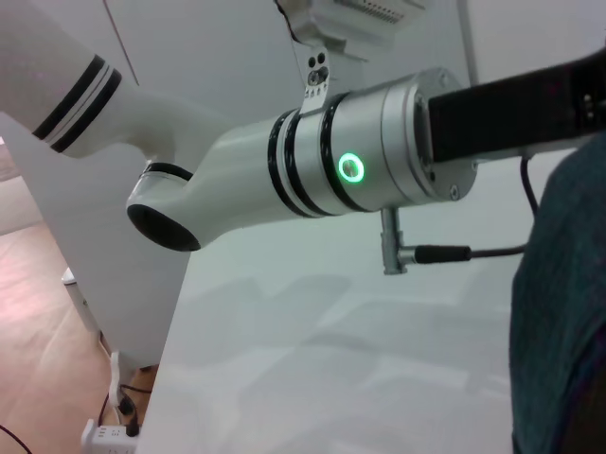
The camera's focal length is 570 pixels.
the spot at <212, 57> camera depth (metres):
1.16
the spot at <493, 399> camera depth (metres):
0.32
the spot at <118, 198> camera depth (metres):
1.46
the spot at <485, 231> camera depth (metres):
0.49
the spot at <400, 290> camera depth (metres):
0.44
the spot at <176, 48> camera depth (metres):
1.16
